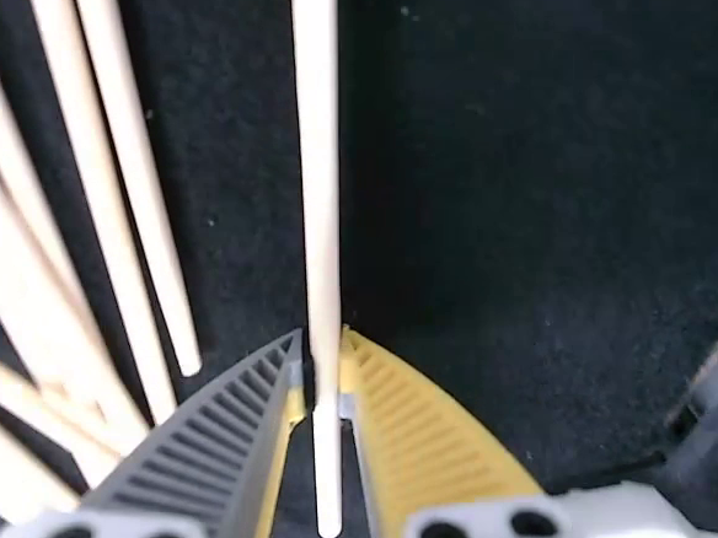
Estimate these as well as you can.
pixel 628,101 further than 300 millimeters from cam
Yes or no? No
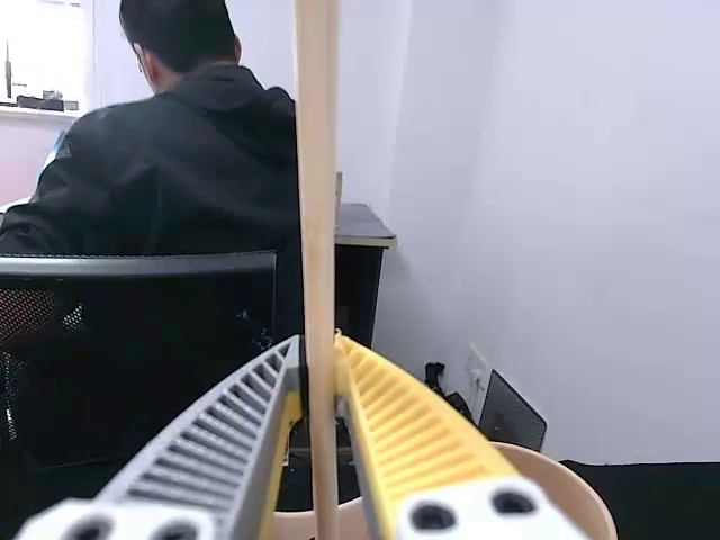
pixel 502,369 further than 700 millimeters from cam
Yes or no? Yes
